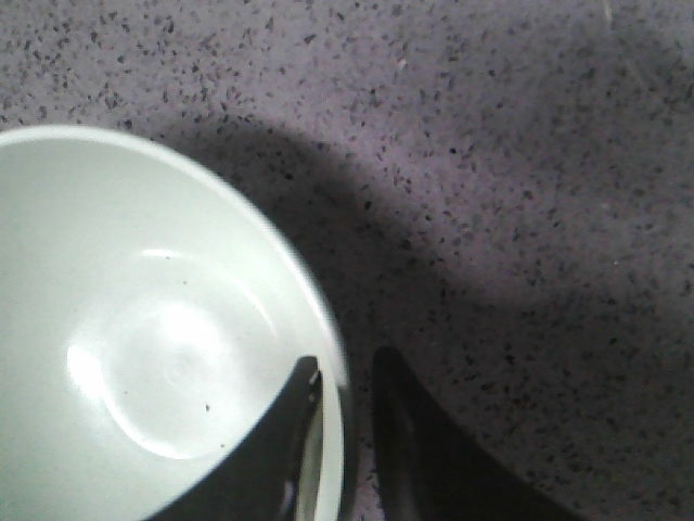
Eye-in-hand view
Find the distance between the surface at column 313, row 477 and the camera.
91 mm.
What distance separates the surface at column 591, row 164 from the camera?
150 mm.
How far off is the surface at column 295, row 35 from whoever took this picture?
164 mm.
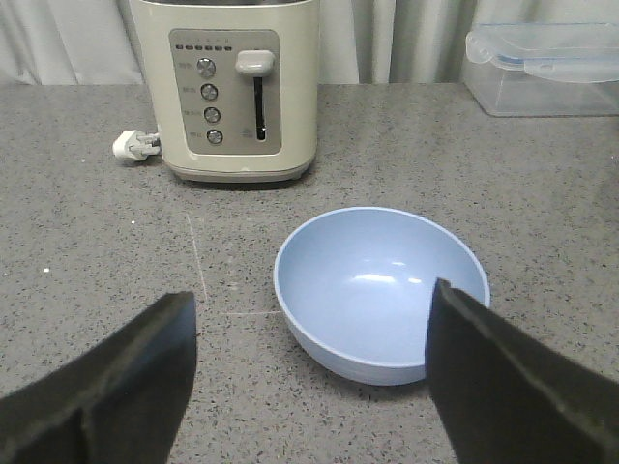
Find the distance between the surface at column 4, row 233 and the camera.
409 mm.
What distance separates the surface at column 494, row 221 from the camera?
428 mm.
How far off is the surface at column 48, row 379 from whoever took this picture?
72 mm.
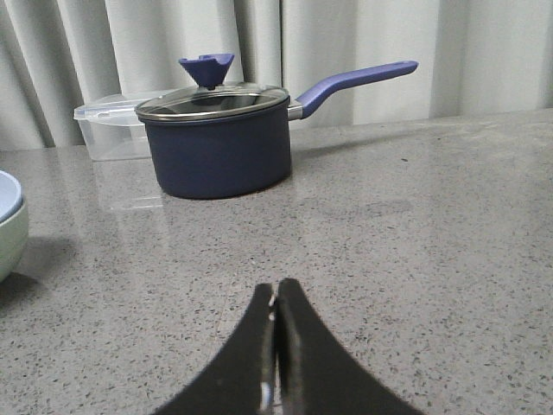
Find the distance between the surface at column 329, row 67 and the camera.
657 mm.
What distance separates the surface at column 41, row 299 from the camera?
302 mm.
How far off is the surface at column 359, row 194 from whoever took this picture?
418 mm.
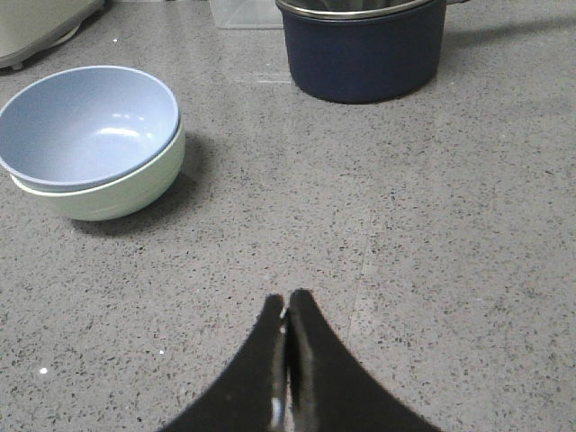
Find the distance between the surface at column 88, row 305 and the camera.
304 mm.
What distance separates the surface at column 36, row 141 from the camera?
362 mm.
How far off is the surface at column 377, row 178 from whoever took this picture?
357 mm.
